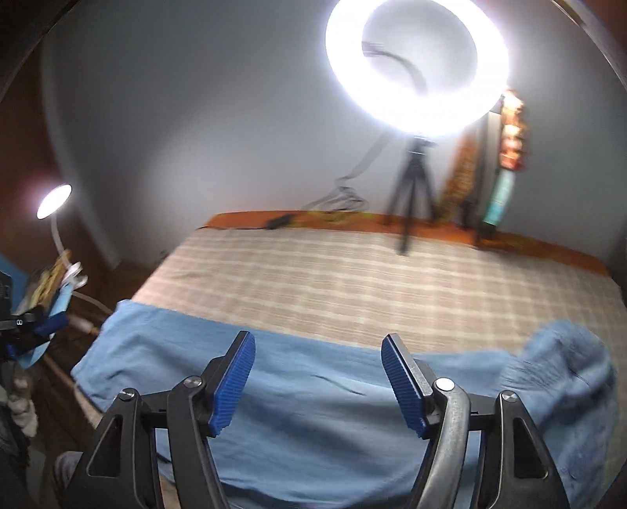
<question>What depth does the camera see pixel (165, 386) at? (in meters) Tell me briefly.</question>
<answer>Roughly 0.260 m.</answer>
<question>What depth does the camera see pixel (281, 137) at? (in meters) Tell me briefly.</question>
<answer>It's about 0.491 m away.</answer>
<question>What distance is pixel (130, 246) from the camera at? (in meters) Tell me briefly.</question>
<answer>About 1.020 m from the camera.</answer>
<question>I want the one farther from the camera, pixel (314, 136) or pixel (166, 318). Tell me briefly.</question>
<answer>I think pixel (314, 136).</answer>
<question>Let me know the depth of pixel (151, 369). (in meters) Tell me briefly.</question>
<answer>Depth: 0.283 m.</answer>
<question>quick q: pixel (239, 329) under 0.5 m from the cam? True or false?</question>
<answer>true</answer>
